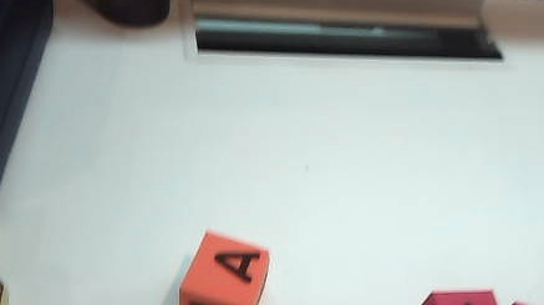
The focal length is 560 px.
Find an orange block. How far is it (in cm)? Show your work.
Position in the image: (222, 285)
Edge pixels: (186, 273), (260, 296)
Size in pixels = sqrt((260 - 186)**2 + (296 - 273)**2) = 77 px
Real size ~ 5.2 cm
Distance from the camera = focal length * real size / size in pixels = 560 * 5.2 / 77 = 37.8 cm
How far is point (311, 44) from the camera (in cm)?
64.4
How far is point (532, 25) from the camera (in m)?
0.764
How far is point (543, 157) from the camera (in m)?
0.608
